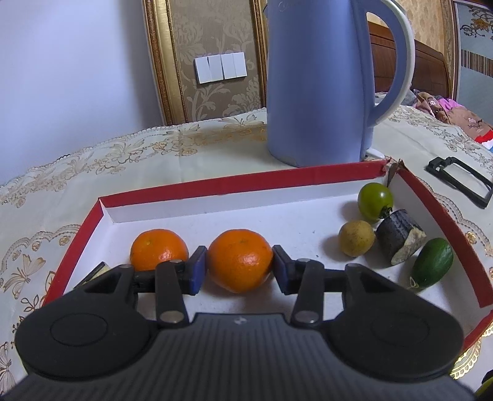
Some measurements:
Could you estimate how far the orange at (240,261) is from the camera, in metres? 0.123m
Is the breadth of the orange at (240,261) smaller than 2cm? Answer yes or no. no
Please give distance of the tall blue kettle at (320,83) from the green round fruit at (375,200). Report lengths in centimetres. 13.7cm
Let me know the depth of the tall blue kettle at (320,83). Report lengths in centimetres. 21.8cm
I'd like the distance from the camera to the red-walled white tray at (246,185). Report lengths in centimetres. 21.2cm
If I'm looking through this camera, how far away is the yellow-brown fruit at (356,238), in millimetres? 150mm
